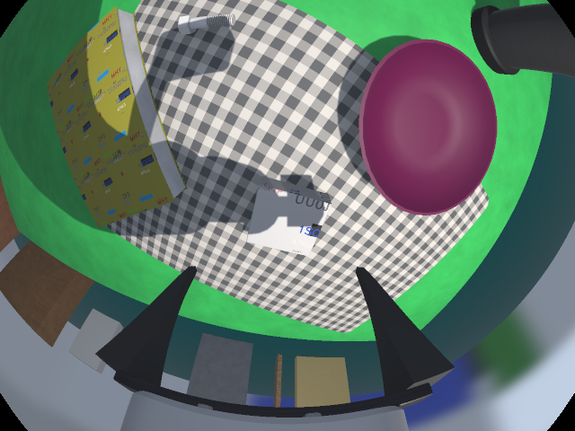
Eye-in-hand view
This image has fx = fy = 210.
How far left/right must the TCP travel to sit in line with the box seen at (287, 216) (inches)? Right by 0.3 in
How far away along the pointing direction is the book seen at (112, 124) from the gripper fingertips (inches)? 2.5 in
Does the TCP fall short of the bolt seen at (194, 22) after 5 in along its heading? No
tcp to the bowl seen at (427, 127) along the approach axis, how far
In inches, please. 3.4 in
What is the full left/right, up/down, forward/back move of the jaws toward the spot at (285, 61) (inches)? Right by 0.2 in, up by 5.6 in, forward by 3.6 in
